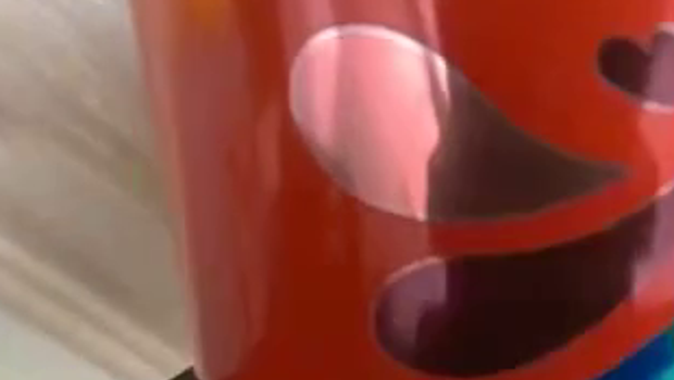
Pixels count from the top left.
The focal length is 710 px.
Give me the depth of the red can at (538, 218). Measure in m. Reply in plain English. Looks like 0.052 meters.
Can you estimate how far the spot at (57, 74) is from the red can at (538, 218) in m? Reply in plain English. Just about 0.086 meters.
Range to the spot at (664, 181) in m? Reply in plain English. Depth: 0.051 meters.
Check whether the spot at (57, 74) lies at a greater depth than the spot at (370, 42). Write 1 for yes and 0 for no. 1
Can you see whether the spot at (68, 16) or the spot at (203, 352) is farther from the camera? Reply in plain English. Farther: the spot at (68, 16)
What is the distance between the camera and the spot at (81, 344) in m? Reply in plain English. Estimated at 0.130 meters.
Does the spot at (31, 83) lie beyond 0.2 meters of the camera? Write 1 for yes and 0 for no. 0
